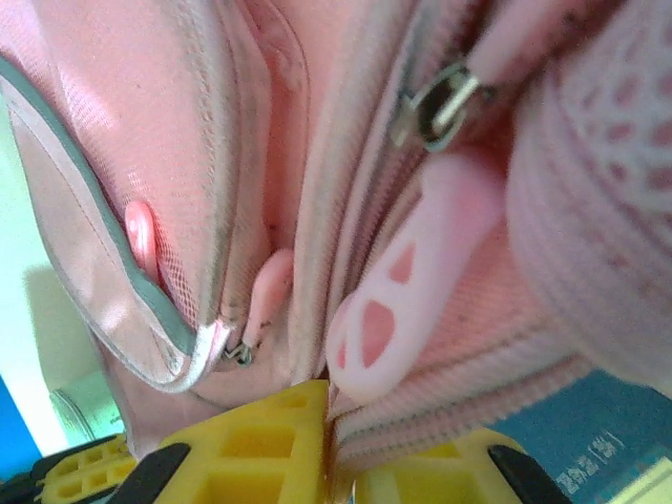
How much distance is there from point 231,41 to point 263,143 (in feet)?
0.06

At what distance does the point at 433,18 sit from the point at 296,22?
35mm

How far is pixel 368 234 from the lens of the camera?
0.06 meters

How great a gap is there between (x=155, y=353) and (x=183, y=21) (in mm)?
108

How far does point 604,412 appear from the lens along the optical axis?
0.10 m

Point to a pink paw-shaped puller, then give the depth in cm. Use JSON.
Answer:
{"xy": [415, 278], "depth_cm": 5.2}

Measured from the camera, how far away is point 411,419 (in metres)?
0.06

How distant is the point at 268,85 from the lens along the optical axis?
3.11 inches

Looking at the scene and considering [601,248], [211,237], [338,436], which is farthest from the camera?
[211,237]

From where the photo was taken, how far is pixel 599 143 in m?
0.04

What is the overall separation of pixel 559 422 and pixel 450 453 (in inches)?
2.74

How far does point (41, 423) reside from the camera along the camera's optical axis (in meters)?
0.57

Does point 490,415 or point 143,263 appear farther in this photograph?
point 143,263

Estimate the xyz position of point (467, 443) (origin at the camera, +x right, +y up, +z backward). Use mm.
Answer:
(21, -30, -64)

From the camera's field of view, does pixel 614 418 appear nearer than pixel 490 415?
No

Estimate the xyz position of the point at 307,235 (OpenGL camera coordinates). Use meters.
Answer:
(-0.004, 0.003, -0.071)

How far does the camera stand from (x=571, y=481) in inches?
4.52

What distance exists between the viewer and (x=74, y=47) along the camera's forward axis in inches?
4.84
